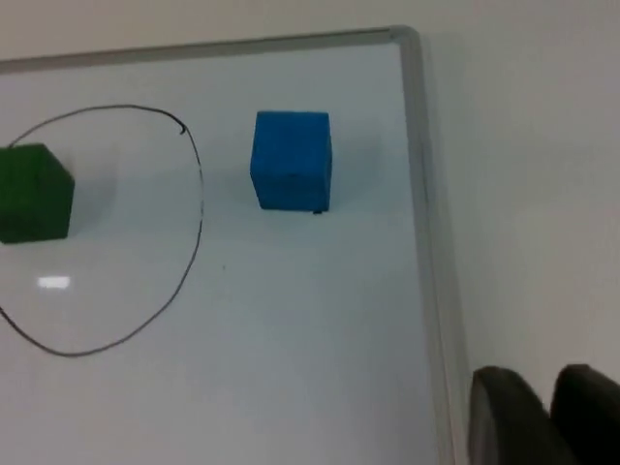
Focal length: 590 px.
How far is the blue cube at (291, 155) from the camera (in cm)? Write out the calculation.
Real size ~ 6.9 cm
Edge pixels: (291, 111), (291, 210)
Apparent size = 210 - 111 = 99 px
Distance from the camera = focal length * real size / apparent size = 590 * 6.9 / 99 = 41.1 cm
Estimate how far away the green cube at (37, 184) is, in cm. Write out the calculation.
Real size ~ 6.7 cm
Edge pixels: (37, 143), (37, 240)
Apparent size = 240 - 143 = 97 px
Distance from the camera = focal length * real size / apparent size = 590 * 6.7 / 97 = 40.8 cm
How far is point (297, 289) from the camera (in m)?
0.40
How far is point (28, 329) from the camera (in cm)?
40.4
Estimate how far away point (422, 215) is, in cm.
41.2
